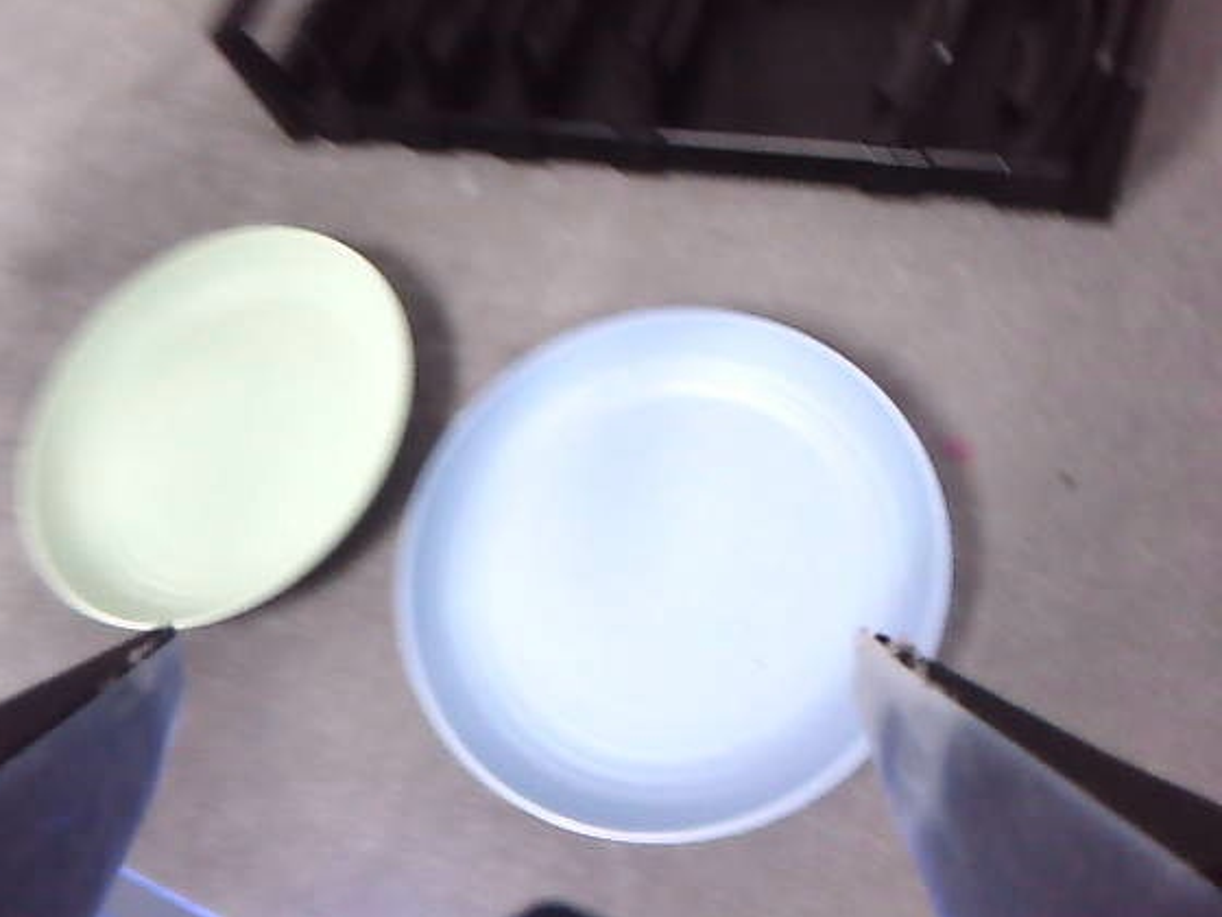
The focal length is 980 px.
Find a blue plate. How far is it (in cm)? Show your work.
Pixel: (677, 566)
Endpoints: (517, 807), (820, 343)
Span in pixels = sqrt((820 - 517)**2 + (807 - 343)**2) = 554 px
True span ~ 20.3 cm
Distance from the camera = focal length * true span / span in pixels = 980 * 20.3 / 554 = 35.9 cm
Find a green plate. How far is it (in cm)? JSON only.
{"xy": [219, 424], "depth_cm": 47.7}
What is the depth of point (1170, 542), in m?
0.326
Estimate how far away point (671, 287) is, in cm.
42.6
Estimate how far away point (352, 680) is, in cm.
40.5
